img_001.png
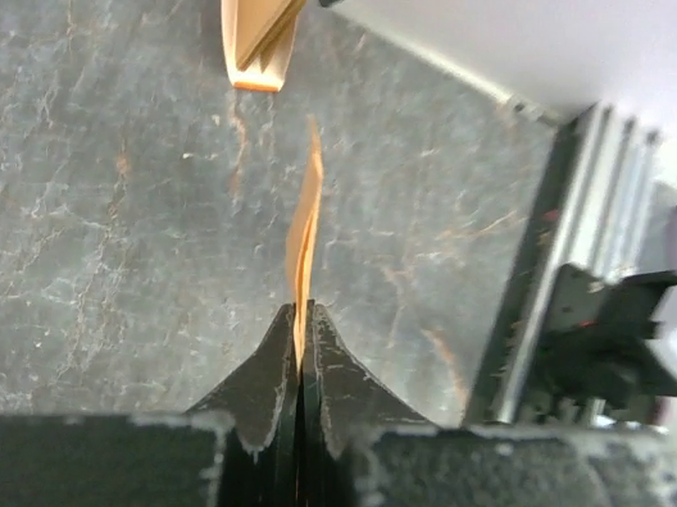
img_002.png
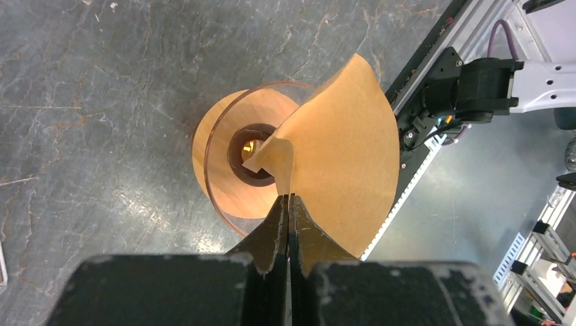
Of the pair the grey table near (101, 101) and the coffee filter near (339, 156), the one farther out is the grey table.
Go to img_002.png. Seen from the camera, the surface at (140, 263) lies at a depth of 33 millimetres.
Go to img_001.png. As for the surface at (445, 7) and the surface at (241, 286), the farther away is the surface at (445, 7).
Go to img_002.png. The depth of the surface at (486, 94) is 396 millimetres.
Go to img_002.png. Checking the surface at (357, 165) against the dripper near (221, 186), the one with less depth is the surface at (357, 165).
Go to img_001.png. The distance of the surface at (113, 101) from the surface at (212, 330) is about 232 millimetres.
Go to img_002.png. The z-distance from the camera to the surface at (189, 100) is 374 millimetres.
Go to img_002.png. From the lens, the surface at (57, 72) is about 318 millimetres away.
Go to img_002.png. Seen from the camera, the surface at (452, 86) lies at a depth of 457 millimetres.
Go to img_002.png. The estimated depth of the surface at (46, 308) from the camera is 337 millimetres.
